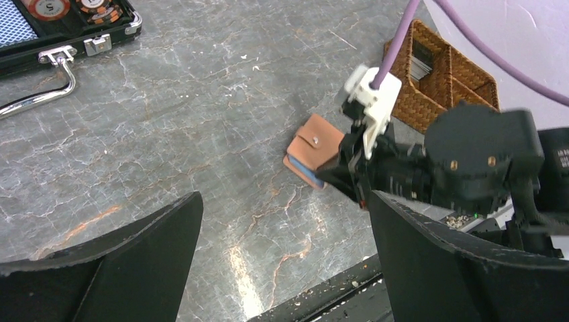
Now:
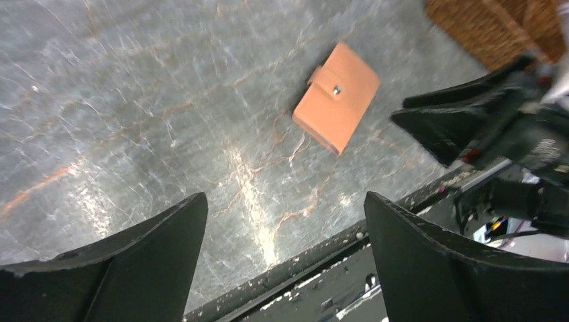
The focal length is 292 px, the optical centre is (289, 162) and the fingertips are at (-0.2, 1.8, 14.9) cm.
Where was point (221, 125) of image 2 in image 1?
[230, 180]
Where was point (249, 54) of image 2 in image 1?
[251, 132]
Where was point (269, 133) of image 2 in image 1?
[267, 188]
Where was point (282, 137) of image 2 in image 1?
[278, 191]
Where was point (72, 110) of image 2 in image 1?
[126, 166]
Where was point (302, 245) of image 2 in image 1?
[301, 286]
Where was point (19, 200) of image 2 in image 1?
[79, 230]
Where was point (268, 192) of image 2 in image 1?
[269, 235]
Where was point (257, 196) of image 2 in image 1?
[259, 238]
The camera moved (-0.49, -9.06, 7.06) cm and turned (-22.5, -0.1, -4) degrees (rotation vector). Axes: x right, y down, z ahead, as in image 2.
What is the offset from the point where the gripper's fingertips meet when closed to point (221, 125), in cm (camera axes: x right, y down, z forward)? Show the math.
Match in image 1: (230, 180)
Lens distortion: small
Corrected for the turn = (230, 180) rotated by (22.5, 0.1, 4) degrees = (230, 57)
Shift in y = 57 − 125 = -68 px
Pixels from centre = 57 − 162 = -105 px
Depth = (focal length × move down − pixels from centre × move ahead) ÷ shift = (292 × (-9.06) − (-105) × 7.06) ÷ (-68) = (-2645.52 − (-741.3)) ÷ (-68) = -1904.22 ÷ (-68) = 28.0 cm
Right of the camera = (x − centre x) × depth ÷ focal length = (221 − 289) × 28.0 ÷ 292 = -6.5 cm
Down from the camera = (y − centre y) × depth ÷ focal length = (125 − 162) × 28.0 ÷ 292 = -3.5 cm
From the fingertips = (right, down, depth) − fingertips = (-6.5, -3.5, 28.0) − (-0.2, 1.8, 14.9) = (-6.3, -5.3, 13.1) cm
Would the fingertips close on that exact spot? no
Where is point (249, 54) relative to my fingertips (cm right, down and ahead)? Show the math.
Match in image 1: (251, 132)
Lens distortion: small
Corrected for the turn = (251, 132) rotated by (22.5, 0.1, 4) degrees = (253, 1)
Shift in y = 1 − 54 = -53 px
Pixels from centre = 1 − 162 = -161 px
Depth = (focal length × move down − pixels from centre × move ahead) ÷ shift = (292 × (-9.06) − (-161) × 7.06) ÷ (-53) = (-2645.52 − (-1136.66)) ÷ (-53) = -1508.86 ÷ (-53) = 28.5 cm
Right of the camera = (x − centre x) × depth ÷ focal length = (249 − 289) × 28.5 ÷ 292 = -3.9 cm
Down from the camera = (y − centre y) × depth ÷ focal length = (54 − 162) × 28.5 ÷ 292 = -10.5 cm
From the fingertips = (right, down, depth) − fingertips = (-3.9, -10.5, 28.5) − (-0.2, 1.8, 14.9) = (-3.7, -12.3, 13.6) cm
Would the fingertips close on that exact spot? no
